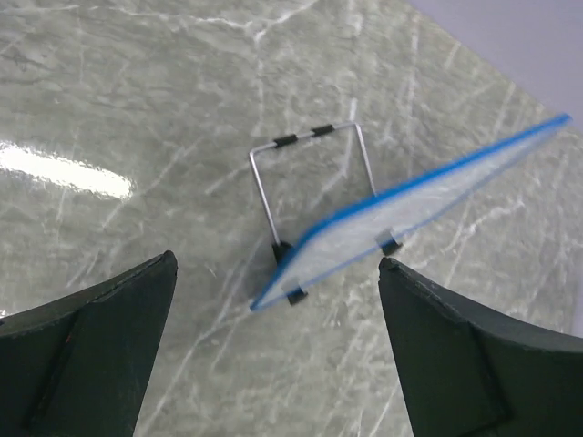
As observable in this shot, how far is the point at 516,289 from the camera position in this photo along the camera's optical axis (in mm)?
625

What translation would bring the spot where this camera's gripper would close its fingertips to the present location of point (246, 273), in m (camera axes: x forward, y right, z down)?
(0.239, -0.042, 0.040)

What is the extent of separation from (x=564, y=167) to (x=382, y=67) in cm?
48.4

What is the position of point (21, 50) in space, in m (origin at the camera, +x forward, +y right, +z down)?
(0.292, -0.223, -0.141)

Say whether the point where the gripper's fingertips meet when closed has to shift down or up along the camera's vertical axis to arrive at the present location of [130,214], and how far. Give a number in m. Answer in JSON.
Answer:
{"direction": "up", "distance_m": 0.024}

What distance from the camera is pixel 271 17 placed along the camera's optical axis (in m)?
0.397

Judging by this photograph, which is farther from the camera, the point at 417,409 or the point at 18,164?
the point at 18,164

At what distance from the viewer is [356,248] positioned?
0.359 metres

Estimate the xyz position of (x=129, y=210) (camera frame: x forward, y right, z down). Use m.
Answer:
(0.333, -0.150, -0.009)

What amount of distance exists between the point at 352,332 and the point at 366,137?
25.3cm

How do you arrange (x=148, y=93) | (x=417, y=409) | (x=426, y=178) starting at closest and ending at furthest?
(x=417, y=409) < (x=426, y=178) < (x=148, y=93)

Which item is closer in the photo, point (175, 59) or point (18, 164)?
point (18, 164)

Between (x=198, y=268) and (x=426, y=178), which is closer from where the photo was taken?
(x=426, y=178)

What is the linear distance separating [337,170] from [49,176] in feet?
0.984

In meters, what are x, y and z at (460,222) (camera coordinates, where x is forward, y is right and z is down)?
(0.551, 0.265, 0.003)

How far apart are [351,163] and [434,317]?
0.375 metres

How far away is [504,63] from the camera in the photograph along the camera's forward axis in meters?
0.575

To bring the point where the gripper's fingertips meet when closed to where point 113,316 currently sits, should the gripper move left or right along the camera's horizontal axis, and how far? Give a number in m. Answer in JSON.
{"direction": "left", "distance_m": 0.043}

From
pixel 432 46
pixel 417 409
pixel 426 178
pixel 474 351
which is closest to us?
pixel 474 351

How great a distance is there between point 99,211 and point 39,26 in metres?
0.162

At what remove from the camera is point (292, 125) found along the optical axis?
1.350 ft

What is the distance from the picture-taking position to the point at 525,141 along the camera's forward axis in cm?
29.2

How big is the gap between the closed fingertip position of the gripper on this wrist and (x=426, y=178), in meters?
0.134

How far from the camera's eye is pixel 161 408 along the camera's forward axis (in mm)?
349

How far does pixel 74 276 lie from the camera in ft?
1.025

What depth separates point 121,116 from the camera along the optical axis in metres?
0.328

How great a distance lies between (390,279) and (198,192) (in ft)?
0.878
